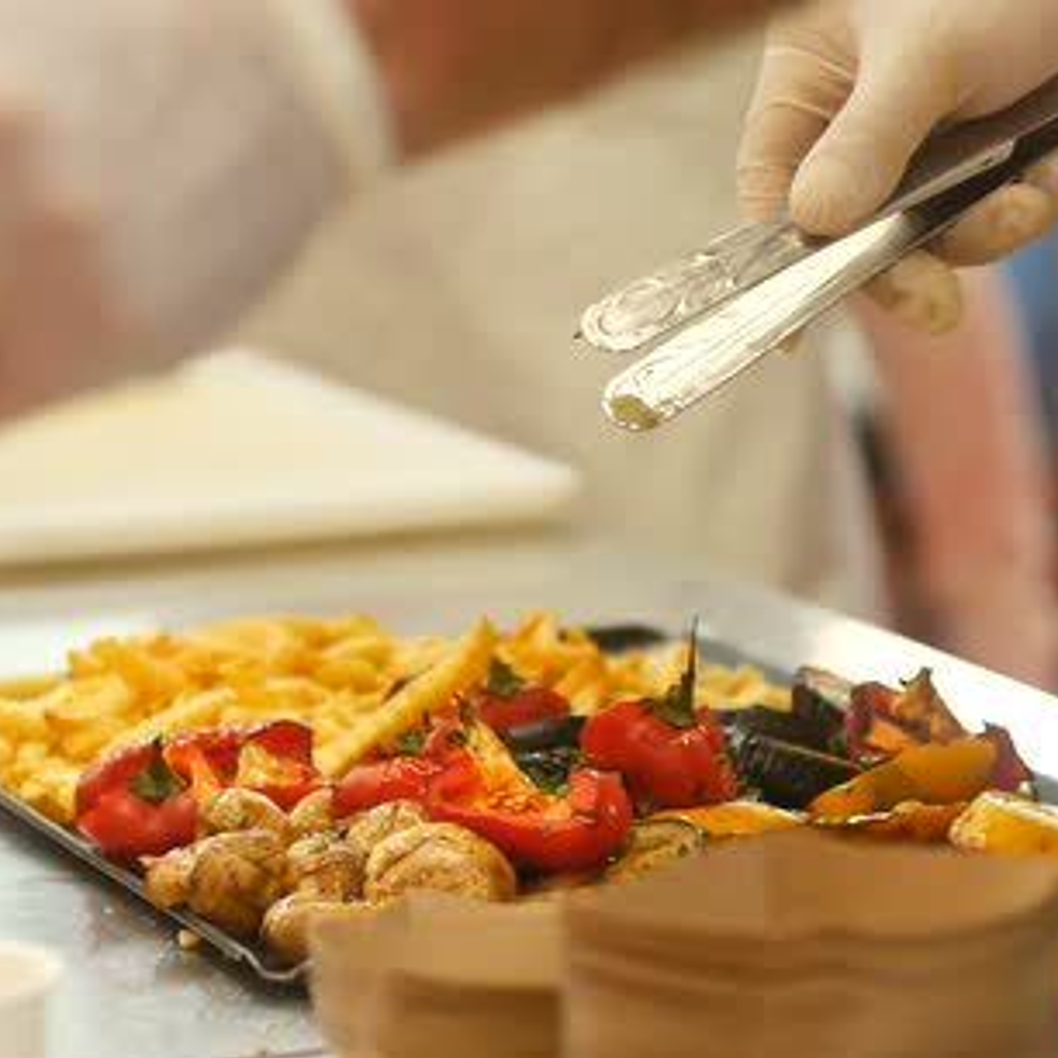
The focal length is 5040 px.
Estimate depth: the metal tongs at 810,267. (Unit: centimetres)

About 179 cm

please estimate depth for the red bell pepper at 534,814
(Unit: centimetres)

About 171 cm

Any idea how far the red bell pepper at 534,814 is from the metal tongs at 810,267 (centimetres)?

About 23 cm

